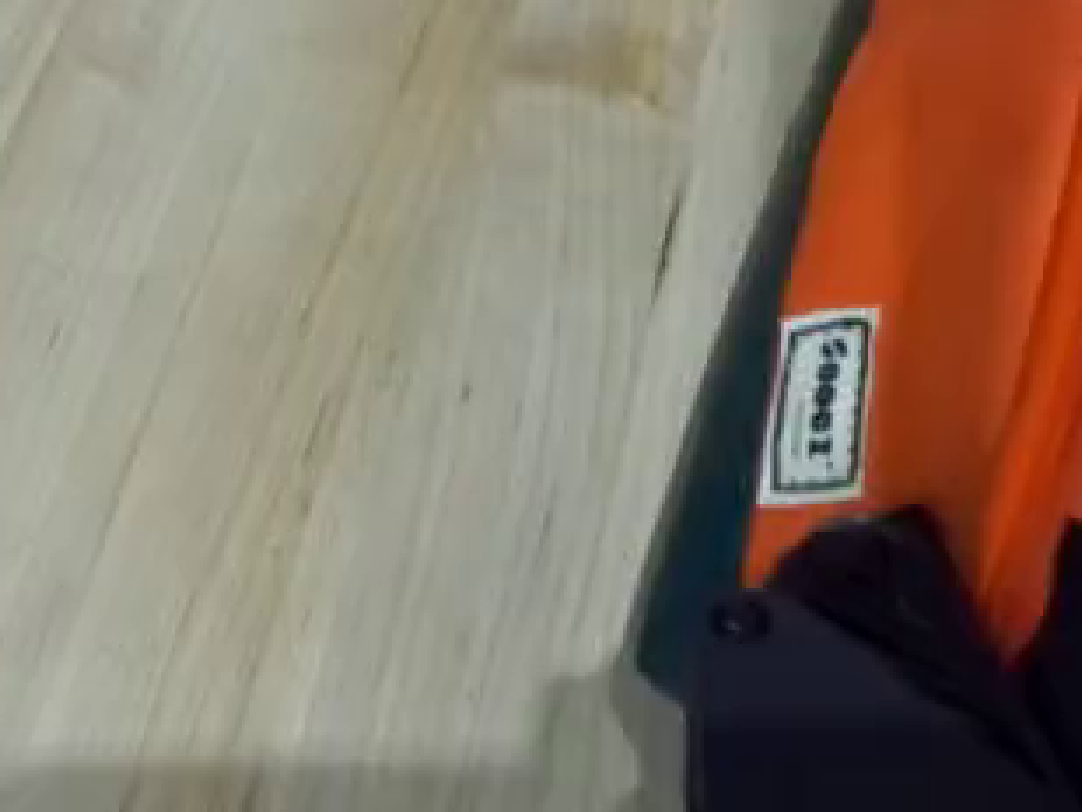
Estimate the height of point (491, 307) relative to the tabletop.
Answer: 0.0 centimetres
